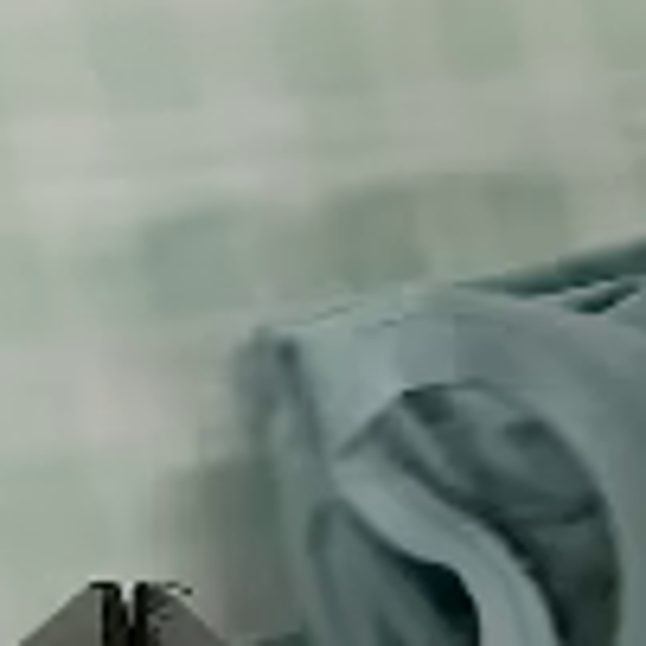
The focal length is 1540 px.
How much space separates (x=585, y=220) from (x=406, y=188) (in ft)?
0.28

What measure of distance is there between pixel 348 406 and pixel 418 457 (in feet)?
0.10

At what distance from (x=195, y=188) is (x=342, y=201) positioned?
61 millimetres

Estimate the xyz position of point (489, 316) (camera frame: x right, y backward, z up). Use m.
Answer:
(0.061, -0.576, 0.002)

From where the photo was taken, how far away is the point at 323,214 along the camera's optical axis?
580 millimetres

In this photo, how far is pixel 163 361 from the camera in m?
0.53

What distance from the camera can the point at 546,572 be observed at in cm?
56.6

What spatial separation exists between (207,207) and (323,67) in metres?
0.08

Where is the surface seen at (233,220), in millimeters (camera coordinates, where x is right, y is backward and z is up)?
(-32, -559, 37)

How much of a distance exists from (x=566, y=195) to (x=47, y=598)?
11.06 inches

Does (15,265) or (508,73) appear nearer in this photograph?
(15,265)

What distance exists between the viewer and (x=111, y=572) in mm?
497

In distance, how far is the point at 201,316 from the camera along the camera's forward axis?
0.54 metres

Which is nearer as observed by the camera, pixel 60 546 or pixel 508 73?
pixel 60 546

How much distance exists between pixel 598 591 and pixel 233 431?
0.484 ft

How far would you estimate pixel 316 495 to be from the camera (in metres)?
0.54

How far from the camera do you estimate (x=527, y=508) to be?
0.57 metres

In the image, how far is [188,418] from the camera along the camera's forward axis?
0.53 meters

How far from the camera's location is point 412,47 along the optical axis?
0.62 meters

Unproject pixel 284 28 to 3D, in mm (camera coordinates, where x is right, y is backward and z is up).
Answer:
(-15, -596, 113)
